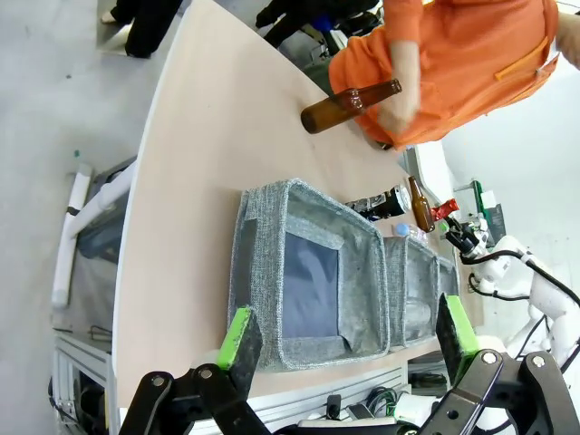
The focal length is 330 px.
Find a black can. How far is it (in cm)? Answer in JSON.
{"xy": [393, 203], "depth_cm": 57.8}
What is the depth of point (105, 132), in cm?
112.4
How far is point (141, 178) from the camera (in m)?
0.34
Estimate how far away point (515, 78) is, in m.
0.62
